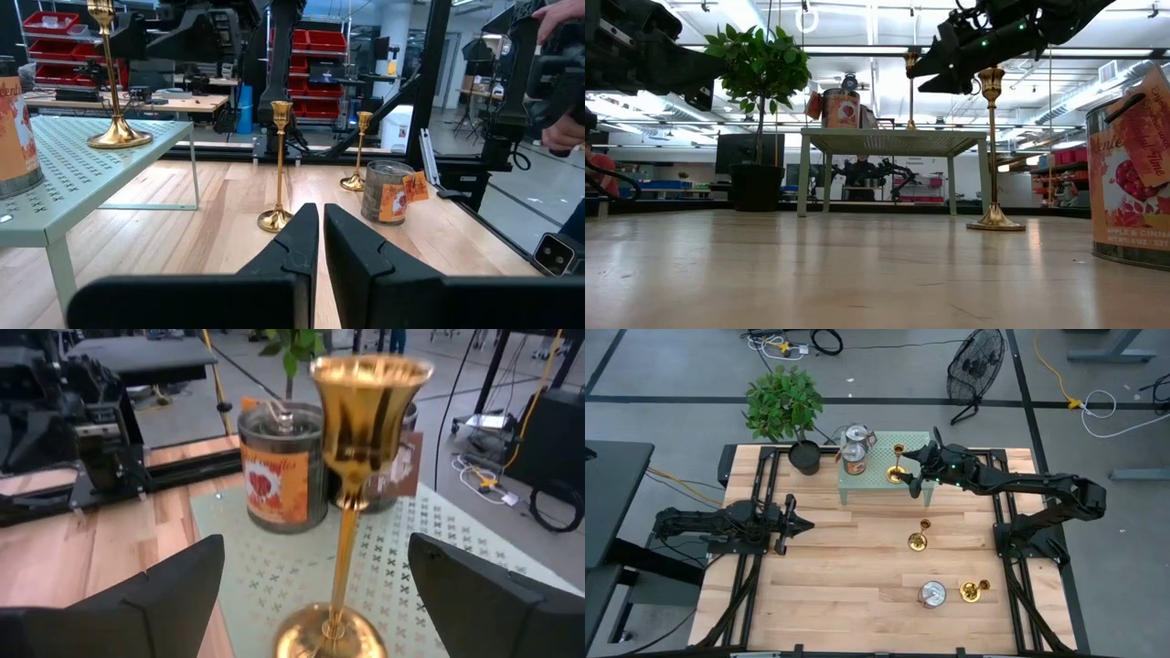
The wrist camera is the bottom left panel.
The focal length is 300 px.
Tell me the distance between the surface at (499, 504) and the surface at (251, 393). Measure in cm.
285.1
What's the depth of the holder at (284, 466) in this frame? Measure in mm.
219
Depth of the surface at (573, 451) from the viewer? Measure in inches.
64.0
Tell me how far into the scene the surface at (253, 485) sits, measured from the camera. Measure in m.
0.243
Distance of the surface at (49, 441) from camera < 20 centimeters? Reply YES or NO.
NO
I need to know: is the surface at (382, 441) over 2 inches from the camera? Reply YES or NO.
YES
